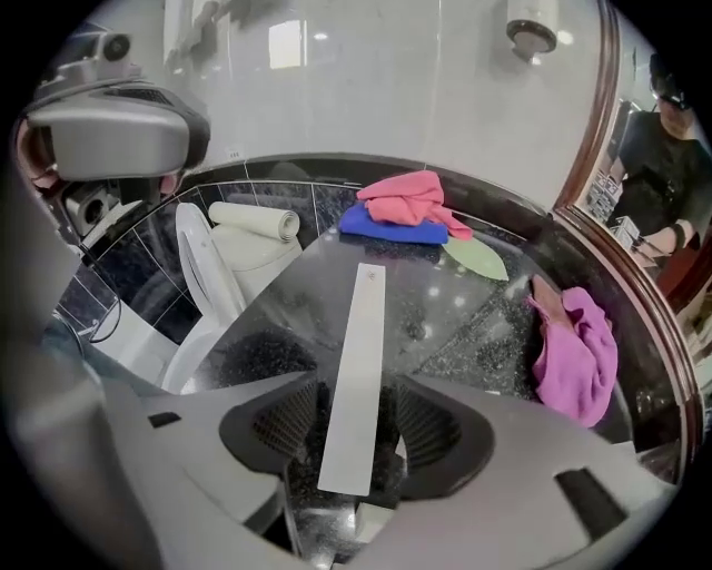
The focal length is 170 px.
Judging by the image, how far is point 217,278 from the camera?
0.33m

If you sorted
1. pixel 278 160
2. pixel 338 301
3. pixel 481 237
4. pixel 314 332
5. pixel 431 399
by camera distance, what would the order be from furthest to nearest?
pixel 278 160 > pixel 481 237 > pixel 338 301 > pixel 314 332 > pixel 431 399

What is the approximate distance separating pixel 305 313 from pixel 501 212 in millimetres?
336

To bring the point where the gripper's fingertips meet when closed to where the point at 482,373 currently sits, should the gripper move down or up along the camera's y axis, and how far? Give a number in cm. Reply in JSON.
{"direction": "down", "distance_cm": 2.2}

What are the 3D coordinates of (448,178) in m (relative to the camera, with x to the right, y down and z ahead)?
(0.145, -0.178, 0.222)

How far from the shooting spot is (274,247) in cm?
42.6

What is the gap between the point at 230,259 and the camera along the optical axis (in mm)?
385

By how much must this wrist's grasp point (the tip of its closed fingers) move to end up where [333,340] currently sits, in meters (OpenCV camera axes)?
(-0.015, -0.009, 0.034)

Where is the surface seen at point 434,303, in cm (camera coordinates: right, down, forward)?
(8.0, 1.5, 16.9)

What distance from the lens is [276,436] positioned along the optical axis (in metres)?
0.06

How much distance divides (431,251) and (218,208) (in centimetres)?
72.6

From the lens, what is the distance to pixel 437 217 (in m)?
0.23

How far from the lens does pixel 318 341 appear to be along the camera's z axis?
139 mm

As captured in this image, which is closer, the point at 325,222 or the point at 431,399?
the point at 431,399

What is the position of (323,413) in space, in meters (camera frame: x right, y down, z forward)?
(-0.026, 0.090, 0.103)

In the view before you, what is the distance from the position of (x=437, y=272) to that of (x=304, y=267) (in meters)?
0.17

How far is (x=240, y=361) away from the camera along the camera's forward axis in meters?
0.12

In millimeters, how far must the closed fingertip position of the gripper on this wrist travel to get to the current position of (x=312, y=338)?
48

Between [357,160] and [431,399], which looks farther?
[357,160]

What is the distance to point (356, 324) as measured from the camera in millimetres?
133

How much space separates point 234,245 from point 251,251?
0.273 ft

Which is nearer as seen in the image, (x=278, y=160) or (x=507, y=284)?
(x=507, y=284)

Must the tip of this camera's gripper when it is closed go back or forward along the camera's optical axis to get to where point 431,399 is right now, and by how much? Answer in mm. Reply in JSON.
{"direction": "back", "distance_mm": 37}

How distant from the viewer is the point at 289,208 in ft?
1.39

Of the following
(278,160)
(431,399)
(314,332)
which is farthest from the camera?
(278,160)

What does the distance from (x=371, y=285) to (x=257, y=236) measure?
1.459ft

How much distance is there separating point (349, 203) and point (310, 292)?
0.25 metres
